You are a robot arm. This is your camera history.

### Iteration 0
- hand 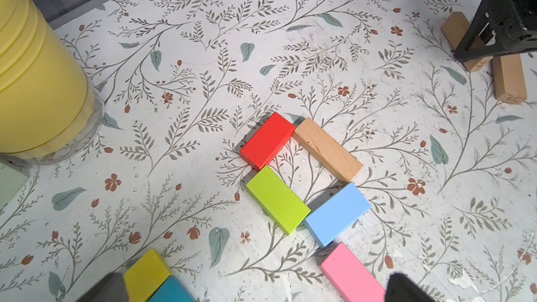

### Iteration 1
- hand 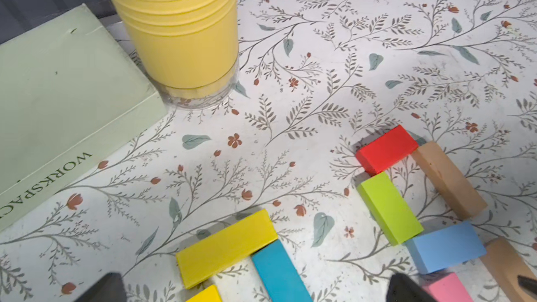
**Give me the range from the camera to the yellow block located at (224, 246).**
Roughly 24.8 centimetres.

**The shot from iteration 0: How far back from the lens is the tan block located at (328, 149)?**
Roughly 29.0 centimetres.

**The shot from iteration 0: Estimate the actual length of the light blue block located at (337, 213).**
Roughly 6.2 centimetres.

